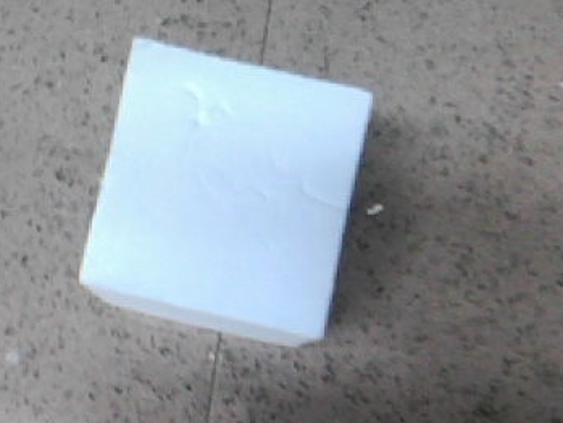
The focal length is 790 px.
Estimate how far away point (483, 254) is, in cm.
24.7
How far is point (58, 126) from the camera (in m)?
0.248
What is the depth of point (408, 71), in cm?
25.1
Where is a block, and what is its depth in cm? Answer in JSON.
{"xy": [218, 223], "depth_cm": 18.7}
